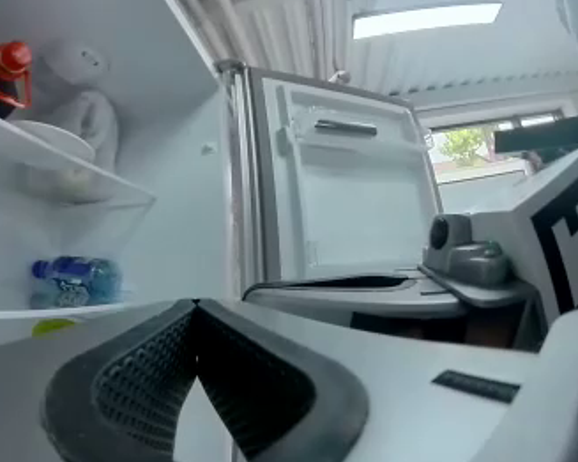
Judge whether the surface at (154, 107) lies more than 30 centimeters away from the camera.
Yes
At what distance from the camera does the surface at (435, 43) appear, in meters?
About 2.23 meters.
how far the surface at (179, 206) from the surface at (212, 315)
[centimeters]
Estimated: 41 centimeters.
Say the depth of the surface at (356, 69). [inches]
The camera is 98 inches from the surface at (356, 69).
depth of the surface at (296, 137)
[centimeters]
Looks like 46 centimeters.
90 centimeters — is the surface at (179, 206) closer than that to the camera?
Yes
